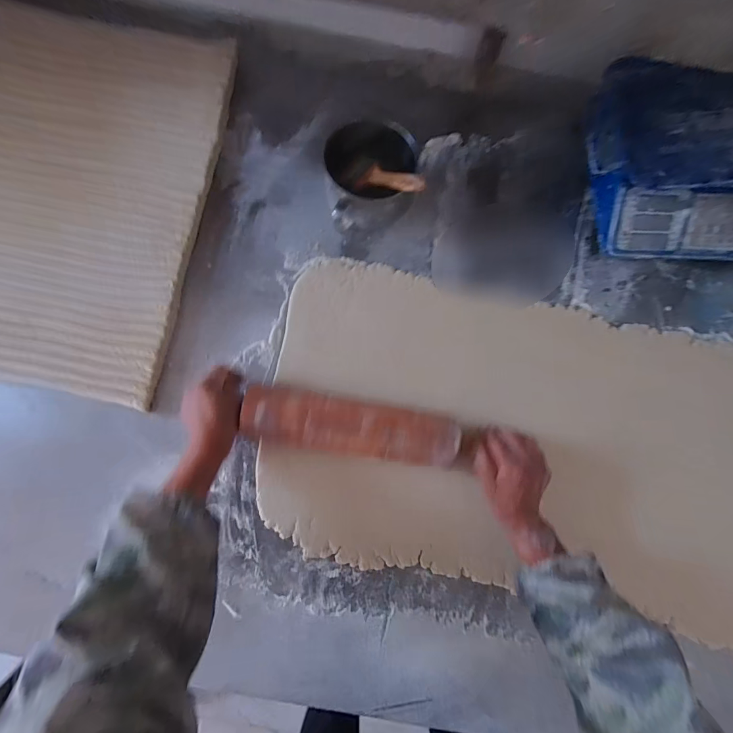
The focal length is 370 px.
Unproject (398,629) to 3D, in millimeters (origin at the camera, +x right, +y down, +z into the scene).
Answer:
(44, 362, 507)

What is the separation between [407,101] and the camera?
68.5 centimetres

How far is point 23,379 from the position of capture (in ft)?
1.77

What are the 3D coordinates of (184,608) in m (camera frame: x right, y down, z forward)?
(-0.161, 0.215, 0.327)

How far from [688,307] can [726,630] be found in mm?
515

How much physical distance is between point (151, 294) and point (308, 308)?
0.23m

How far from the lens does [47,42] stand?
20.90 inches

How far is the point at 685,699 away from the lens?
31.9cm

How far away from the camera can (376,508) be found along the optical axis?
526 millimetres

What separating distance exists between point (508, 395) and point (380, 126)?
18.19 inches

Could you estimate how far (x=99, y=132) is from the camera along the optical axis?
548mm

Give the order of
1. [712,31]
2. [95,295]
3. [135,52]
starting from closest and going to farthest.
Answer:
[712,31]
[95,295]
[135,52]

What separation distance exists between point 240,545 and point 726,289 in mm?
877

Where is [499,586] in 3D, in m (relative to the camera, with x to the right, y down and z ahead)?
(0.189, 0.313, 0.524)

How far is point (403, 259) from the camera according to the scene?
615mm

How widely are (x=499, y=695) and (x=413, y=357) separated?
0.49 m

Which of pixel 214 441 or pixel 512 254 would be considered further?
pixel 512 254

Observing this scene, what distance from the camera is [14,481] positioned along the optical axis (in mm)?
517

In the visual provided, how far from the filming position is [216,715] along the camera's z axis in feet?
3.64

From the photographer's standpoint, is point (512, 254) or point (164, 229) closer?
point (164, 229)

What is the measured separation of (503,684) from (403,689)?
137 millimetres

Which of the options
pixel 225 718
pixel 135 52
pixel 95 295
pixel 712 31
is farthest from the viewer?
pixel 225 718

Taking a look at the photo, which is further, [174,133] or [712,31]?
[174,133]
